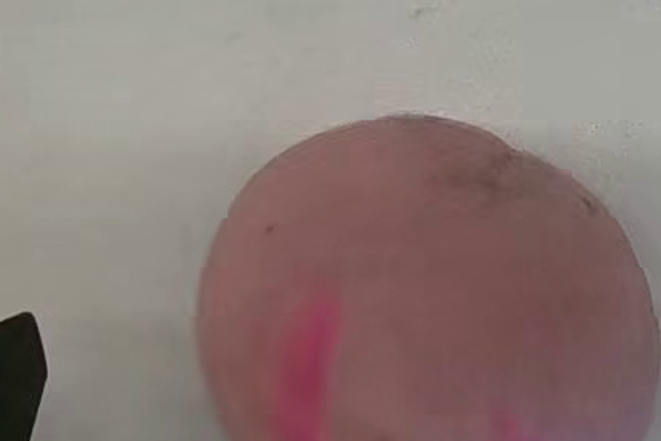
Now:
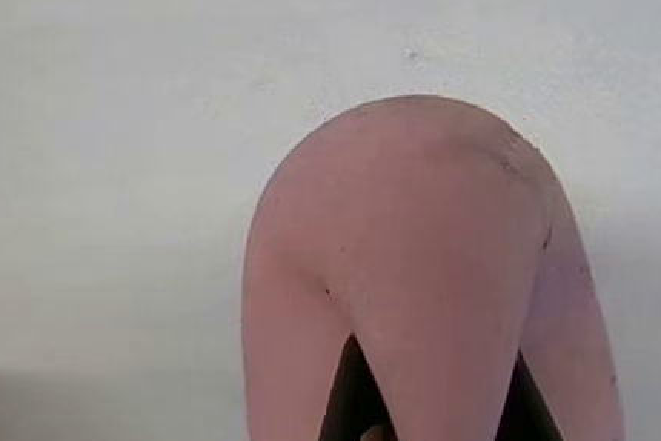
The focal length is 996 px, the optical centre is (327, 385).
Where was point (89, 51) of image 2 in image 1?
out of view
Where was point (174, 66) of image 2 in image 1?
[128, 13]
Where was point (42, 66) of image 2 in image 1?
out of view
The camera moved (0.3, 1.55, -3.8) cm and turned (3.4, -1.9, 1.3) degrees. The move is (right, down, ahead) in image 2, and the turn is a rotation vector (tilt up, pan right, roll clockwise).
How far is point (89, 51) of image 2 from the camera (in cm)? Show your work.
In image 1: out of view, so can't triangulate
Estimated depth ≈ 22.4 cm
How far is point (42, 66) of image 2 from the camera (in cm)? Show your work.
In image 1: out of view, so can't triangulate
Estimated depth ≈ 22.6 cm
